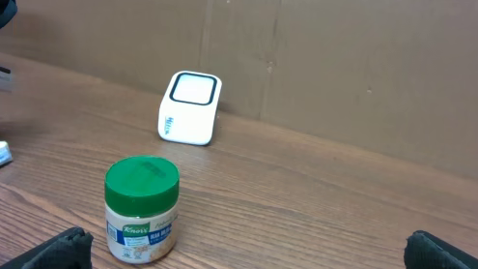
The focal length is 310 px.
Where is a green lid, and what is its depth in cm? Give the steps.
Pixel: (141, 186)
Opposite edges: (105, 186), (178, 186)
Span in pixels = 178 − 105 = 73 px
True span ≈ 5.9 cm
Depth = focal length × true span ÷ span in pixels = 310 × 5.9 ÷ 73 = 25.1 cm
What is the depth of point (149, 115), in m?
0.597
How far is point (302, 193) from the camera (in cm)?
45.0
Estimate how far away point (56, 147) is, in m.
0.452
